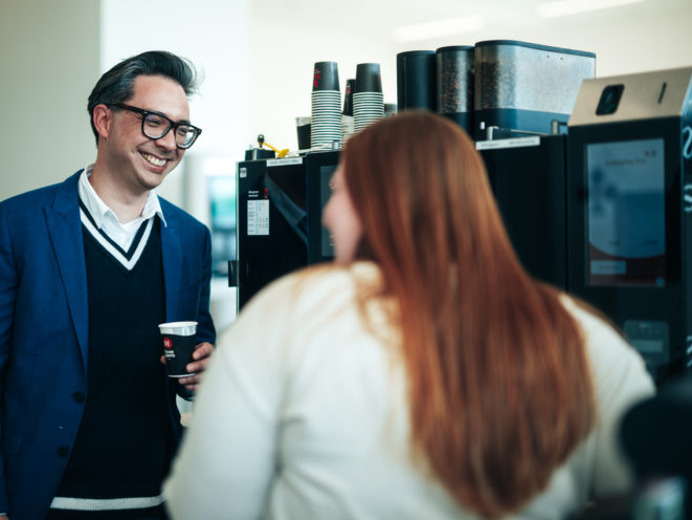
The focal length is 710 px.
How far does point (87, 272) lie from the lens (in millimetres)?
1776

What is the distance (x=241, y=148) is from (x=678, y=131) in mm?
3428

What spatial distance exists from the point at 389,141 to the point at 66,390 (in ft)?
3.80

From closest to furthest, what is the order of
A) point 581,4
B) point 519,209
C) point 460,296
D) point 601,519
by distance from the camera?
1. point 601,519
2. point 460,296
3. point 519,209
4. point 581,4

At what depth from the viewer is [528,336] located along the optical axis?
847mm

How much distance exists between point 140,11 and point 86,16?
30cm

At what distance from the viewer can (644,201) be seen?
139cm

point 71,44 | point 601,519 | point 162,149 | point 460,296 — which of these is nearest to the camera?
point 601,519

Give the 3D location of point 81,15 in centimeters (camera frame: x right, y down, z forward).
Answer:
(-140, -129, 376)

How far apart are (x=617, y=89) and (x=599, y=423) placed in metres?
0.79

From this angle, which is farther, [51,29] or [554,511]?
[51,29]

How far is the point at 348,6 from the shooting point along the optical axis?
23.2ft

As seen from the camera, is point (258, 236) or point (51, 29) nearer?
point (258, 236)

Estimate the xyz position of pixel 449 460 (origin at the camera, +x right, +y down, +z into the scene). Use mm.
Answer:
(117, 227, 810)

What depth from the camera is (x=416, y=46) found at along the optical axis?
795 cm

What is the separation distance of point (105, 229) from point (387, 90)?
19.9 ft

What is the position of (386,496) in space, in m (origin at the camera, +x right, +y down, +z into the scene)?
(0.05, 0.27, 0.83)

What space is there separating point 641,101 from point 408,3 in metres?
6.16

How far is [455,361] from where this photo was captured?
82 centimetres

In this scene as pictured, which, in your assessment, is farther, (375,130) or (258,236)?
(258,236)

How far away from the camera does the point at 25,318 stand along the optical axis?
1.69m

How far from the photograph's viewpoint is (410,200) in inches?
34.4

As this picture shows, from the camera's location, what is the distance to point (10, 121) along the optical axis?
156 inches
